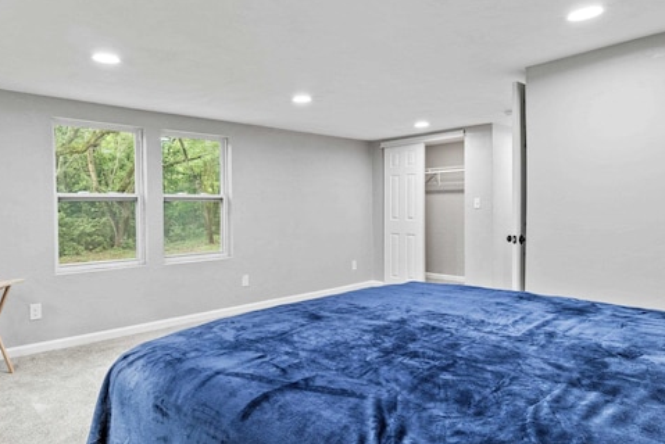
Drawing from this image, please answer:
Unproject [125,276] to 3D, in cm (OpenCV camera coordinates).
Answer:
(-195, 52, 404)

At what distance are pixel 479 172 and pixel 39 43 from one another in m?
4.61

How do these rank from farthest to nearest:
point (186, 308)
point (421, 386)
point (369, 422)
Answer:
point (186, 308)
point (421, 386)
point (369, 422)

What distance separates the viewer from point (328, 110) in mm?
4390

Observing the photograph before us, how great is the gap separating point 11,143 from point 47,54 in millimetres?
1199

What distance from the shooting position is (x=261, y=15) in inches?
86.7

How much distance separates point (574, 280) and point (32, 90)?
13.9ft

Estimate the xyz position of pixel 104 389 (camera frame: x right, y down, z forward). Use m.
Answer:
(-0.79, 0.58, 1.49)

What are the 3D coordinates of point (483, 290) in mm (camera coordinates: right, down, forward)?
(820, 375, 2548)

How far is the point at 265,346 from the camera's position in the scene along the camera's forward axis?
1468mm

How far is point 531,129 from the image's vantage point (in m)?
3.20

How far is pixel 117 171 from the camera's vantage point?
13.2 feet

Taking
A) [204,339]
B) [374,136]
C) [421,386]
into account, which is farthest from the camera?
[374,136]

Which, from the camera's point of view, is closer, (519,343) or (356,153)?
(519,343)

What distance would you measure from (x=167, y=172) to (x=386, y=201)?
3.21 m

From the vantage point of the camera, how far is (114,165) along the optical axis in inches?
158

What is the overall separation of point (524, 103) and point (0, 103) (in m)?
4.05

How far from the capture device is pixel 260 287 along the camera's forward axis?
5217mm

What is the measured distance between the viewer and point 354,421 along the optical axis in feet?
3.23

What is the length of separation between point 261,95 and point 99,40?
59.0 inches

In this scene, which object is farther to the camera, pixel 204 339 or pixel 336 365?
pixel 204 339

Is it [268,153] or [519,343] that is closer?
[519,343]

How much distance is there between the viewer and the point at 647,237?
2765 mm
